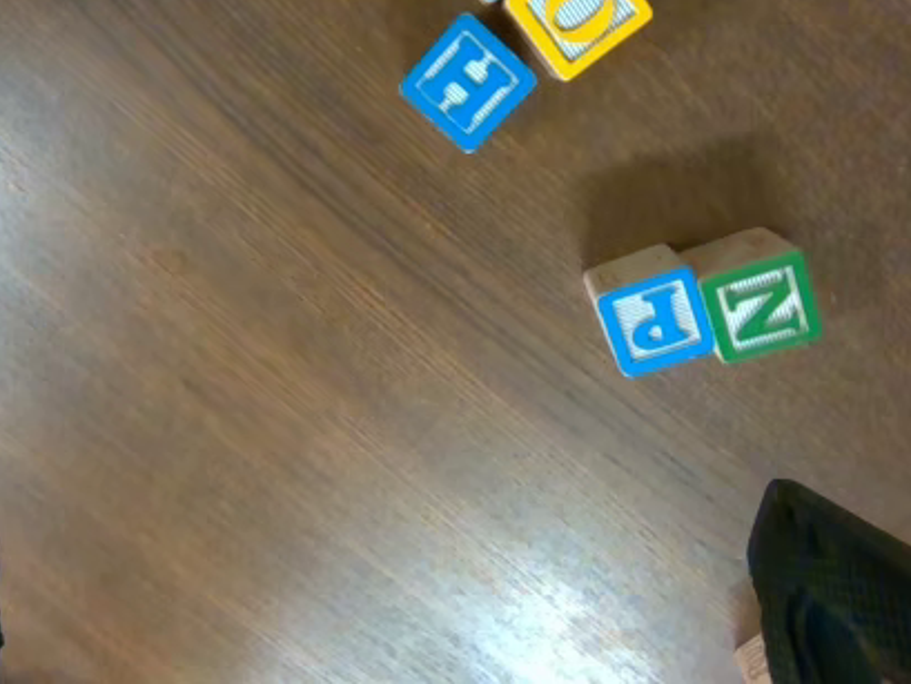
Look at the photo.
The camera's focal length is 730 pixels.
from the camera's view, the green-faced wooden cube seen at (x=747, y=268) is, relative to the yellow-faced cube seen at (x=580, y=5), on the right.
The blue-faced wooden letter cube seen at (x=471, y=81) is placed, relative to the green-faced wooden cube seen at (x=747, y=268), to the left in this shot.
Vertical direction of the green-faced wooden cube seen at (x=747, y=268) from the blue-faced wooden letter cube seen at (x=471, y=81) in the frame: down
